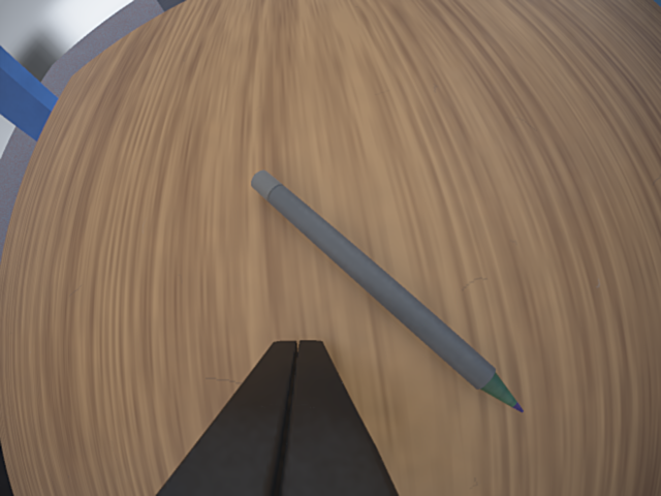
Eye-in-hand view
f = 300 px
lateral correction for the pen located at (385, 289) ... Right
the spot at (79, 300) lateral offset from jaws ... Left: 13.6 centimetres
fingertip-to-spot at (552, 165) distance ... 12.7 centimetres
the spot at (280, 8) left or right of hand ... Left
the pen located at (385, 289) vertical alignment error from the tool axis, hand camera ... Up: 2.0 centimetres
Up/down to aim the jaws at the spot at (280, 8) (camera frame) ... Up
the pen located at (385, 289) z-depth ... 9.2 centimetres
the spot at (79, 300) along-axis distance ahead of gripper ... 3.6 centimetres
